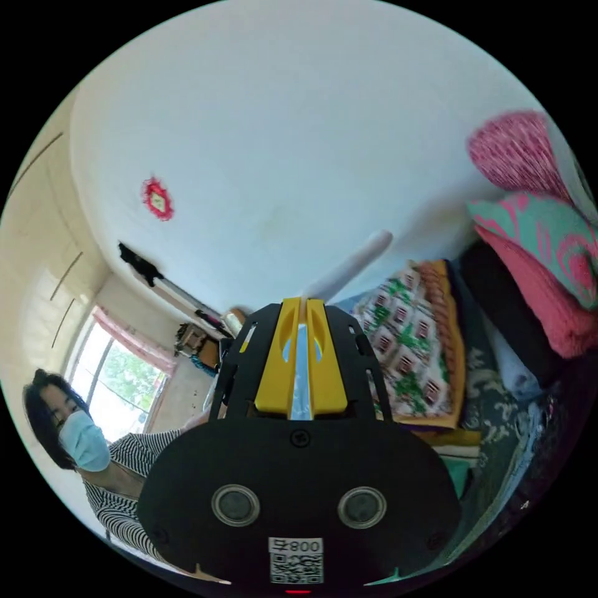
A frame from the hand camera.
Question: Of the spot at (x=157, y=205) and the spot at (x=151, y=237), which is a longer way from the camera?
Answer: Of the spot at (x=157, y=205) and the spot at (x=151, y=237), the more remote from the camera is the spot at (x=151, y=237).

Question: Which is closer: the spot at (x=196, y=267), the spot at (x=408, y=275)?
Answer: Looking at the spot at (x=196, y=267) and the spot at (x=408, y=275), the camera sits closer to the spot at (x=408, y=275).

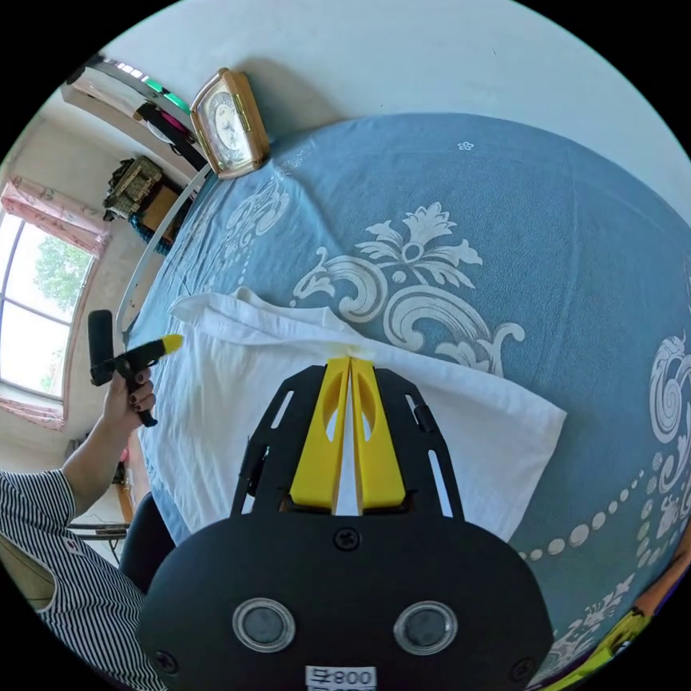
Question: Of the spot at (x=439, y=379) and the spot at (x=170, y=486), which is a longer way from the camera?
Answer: Of the spot at (x=439, y=379) and the spot at (x=170, y=486), the more remote from the camera is the spot at (x=170, y=486).

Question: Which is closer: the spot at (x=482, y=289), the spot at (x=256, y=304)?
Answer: Looking at the spot at (x=482, y=289) and the spot at (x=256, y=304), the camera sits closer to the spot at (x=482, y=289).

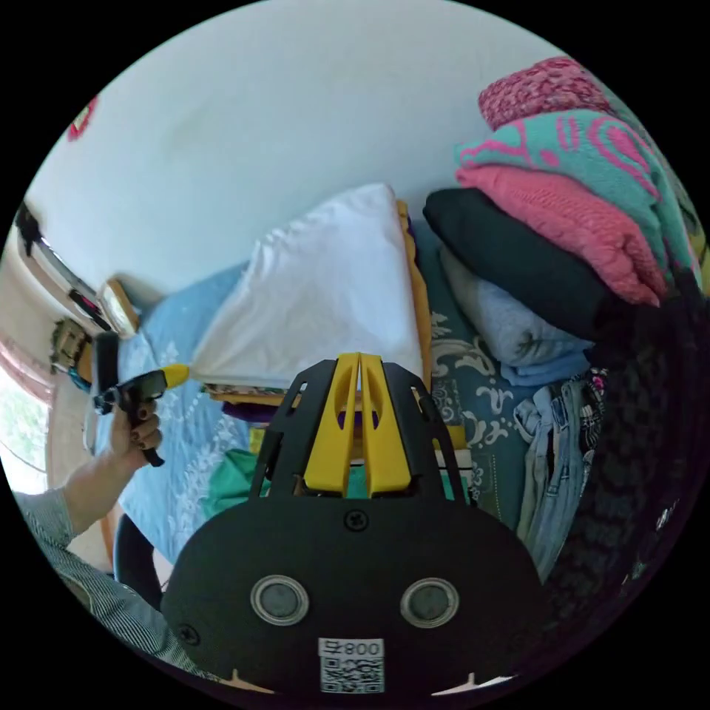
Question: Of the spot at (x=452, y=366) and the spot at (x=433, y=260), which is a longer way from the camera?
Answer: Of the spot at (x=452, y=366) and the spot at (x=433, y=260), the more remote from the camera is the spot at (x=433, y=260).

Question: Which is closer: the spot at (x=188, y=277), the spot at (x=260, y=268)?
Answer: Looking at the spot at (x=188, y=277) and the spot at (x=260, y=268), the camera sits closer to the spot at (x=260, y=268).

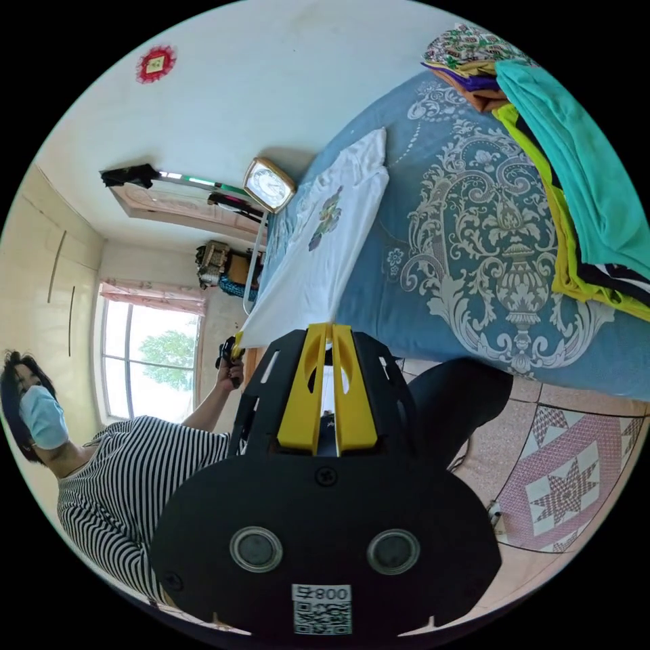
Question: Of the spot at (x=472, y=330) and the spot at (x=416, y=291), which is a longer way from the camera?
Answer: Of the spot at (x=472, y=330) and the spot at (x=416, y=291), the more remote from the camera is the spot at (x=416, y=291).

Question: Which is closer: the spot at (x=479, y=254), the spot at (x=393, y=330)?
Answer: Looking at the spot at (x=479, y=254) and the spot at (x=393, y=330), the camera sits closer to the spot at (x=479, y=254).

